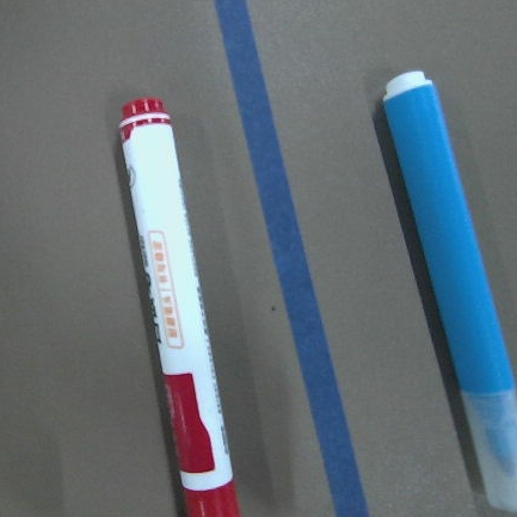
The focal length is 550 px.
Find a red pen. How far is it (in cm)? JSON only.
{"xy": [173, 351], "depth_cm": 15.9}
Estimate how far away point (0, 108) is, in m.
0.174
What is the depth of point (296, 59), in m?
0.178
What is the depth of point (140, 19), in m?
0.178
